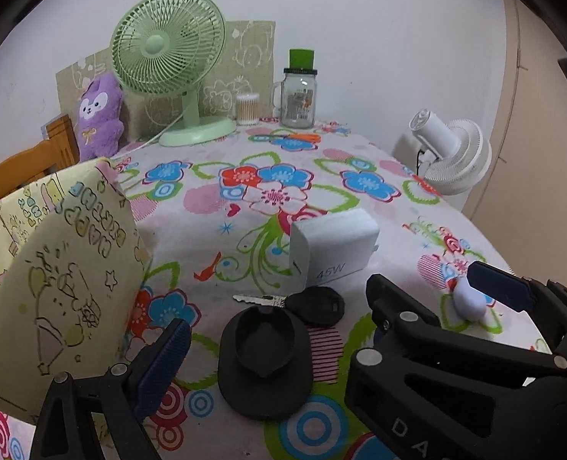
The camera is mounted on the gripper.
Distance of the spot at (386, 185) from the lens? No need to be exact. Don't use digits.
twelve inches

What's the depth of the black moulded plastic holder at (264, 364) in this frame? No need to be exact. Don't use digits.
four inches

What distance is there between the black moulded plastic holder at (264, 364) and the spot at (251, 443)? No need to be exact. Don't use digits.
two inches

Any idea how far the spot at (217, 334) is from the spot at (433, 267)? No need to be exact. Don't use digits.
seven inches

